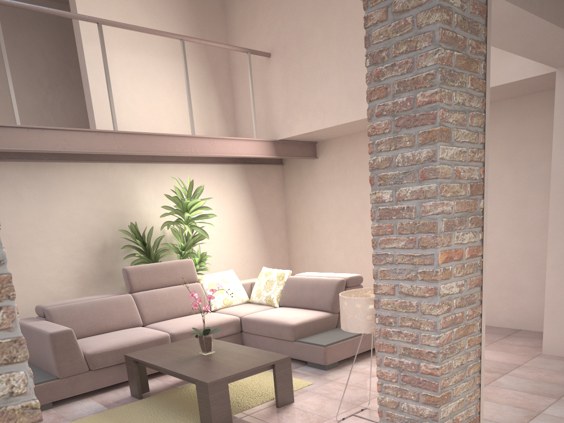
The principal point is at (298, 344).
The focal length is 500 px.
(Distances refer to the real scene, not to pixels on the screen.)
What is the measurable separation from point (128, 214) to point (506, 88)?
4.09m

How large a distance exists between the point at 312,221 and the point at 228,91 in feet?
6.55

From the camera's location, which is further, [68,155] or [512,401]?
[68,155]

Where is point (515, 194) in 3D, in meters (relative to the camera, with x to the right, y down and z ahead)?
(2.13, -1.49, 4.92)

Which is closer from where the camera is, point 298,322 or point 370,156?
point 370,156

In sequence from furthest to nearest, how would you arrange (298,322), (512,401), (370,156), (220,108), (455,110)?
(220,108)
(298,322)
(512,401)
(370,156)
(455,110)

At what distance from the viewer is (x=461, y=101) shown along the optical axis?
2.27m

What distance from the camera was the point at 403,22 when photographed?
2.18 metres

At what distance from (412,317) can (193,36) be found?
5.46m

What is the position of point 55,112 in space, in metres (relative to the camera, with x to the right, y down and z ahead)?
(-3.28, -3.13, 6.73)

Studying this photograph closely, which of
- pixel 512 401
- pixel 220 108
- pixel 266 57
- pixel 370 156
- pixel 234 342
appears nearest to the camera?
pixel 370 156

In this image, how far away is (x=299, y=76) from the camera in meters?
5.70

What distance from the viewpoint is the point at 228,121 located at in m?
6.60

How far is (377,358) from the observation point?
273 cm

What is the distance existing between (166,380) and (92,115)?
3.24m

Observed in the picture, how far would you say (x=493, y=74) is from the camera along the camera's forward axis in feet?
13.7

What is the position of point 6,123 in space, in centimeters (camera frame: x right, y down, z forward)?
(-372, -282, 637)

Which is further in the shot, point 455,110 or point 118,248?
point 118,248

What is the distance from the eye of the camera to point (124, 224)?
5737 millimetres

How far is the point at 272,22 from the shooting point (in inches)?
229

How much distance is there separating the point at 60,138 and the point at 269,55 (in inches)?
110

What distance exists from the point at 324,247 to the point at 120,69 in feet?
10.6

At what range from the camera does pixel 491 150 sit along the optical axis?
4994 mm
